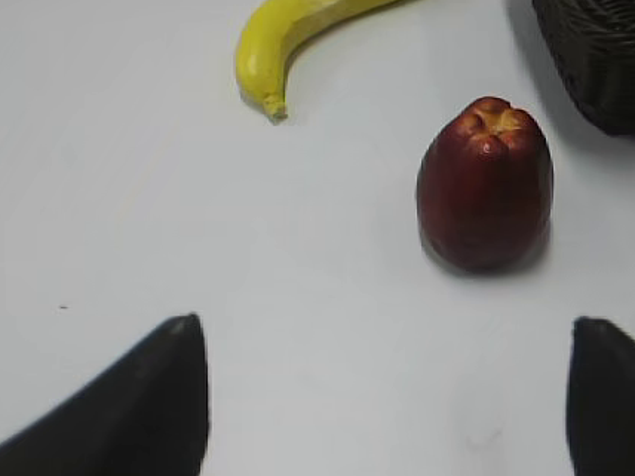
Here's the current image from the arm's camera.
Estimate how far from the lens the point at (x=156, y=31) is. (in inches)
Somewhere near 21.0 inches.
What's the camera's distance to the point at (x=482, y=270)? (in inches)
15.4 inches, roughly.
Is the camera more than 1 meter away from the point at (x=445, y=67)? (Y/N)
N
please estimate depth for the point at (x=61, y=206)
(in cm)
About 44.1 centimeters from the camera.
